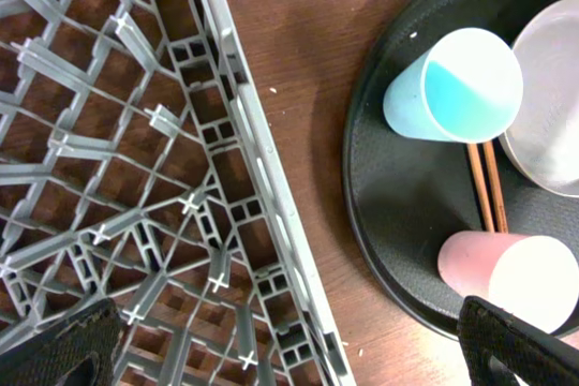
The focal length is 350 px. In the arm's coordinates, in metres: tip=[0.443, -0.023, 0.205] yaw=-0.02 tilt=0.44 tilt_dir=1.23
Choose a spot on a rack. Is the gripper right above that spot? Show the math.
Rack: pixel (270, 193)
Going straight down, the gripper lands at: (255, 222)
Gap right in the image ~ 0.006 m
Gap up in the image ~ 0.028 m
Image right, in the arm's axes = (cos(yaw), sin(yaw)) = (cos(-0.02), sin(-0.02)) = (1.000, -0.020)
Image up, in the arm's axes = (-sin(yaw), cos(yaw)) = (0.020, 1.000)
Move = gap right * image right + gap up * image up = 0.006 * (1.000, -0.020) + 0.028 * (0.020, 1.000) = (0.007, 0.028) m
Goal = tip + move = (0.443, -0.023) + (0.007, 0.028) = (0.450, 0.005) m
Length of the move = sqrt(0.007**2 + 0.028**2) = 0.029 m
Lined up (within 0.02 m)? 0.029 >= 0.02, so no
